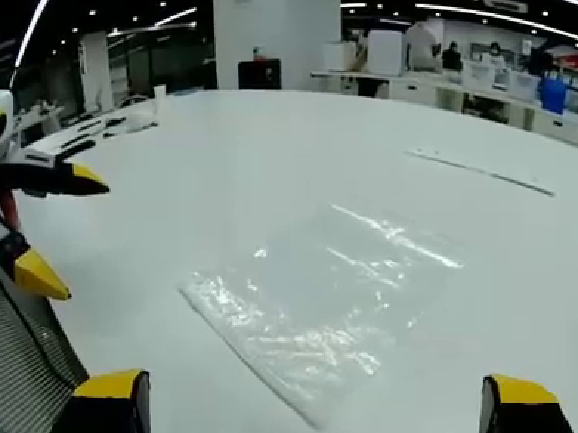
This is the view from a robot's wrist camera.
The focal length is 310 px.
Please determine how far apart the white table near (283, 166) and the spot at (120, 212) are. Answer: 26.3 cm
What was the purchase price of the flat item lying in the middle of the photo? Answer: Cannot be told from the photo.
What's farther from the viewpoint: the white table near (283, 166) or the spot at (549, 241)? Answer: the white table near (283, 166)
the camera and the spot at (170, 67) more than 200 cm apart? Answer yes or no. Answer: yes
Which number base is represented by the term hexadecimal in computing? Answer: Base 16.
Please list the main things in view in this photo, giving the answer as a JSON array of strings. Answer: ["table", "clear plastic bag or sheet", "gripper fingers", "thin strip", "people in the background", "ceiling lights"]
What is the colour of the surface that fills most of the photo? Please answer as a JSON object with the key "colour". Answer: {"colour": "white"}
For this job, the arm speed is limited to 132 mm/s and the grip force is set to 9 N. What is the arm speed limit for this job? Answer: The arm speed is limited to 132 mm/s.
